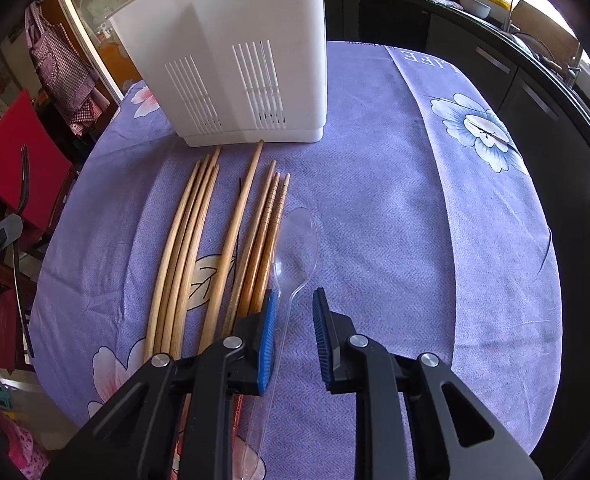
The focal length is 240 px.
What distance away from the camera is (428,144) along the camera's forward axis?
175mm

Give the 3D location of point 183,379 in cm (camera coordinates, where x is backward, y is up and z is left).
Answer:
(-6.2, -4.7, 3.7)

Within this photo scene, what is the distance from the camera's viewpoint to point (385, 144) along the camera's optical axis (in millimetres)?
177

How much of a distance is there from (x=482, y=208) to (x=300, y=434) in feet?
0.688

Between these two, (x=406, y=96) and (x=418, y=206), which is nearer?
(x=418, y=206)

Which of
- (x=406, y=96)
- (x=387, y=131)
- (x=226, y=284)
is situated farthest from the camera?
(x=406, y=96)

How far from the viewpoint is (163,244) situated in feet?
0.526

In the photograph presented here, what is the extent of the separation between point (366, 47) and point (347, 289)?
372 millimetres

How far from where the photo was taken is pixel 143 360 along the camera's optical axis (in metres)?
0.126

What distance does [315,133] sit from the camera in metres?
0.172

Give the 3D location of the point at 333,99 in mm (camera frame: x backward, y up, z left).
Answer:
(-208, 145, -40)

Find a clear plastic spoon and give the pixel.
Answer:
[292, 249]

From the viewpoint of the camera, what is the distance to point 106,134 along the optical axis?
255 millimetres

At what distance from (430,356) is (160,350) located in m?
0.154

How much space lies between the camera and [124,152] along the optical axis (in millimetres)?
220

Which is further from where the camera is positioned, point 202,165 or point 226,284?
point 202,165

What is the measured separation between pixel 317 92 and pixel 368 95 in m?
0.113

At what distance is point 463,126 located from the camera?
18.4 centimetres
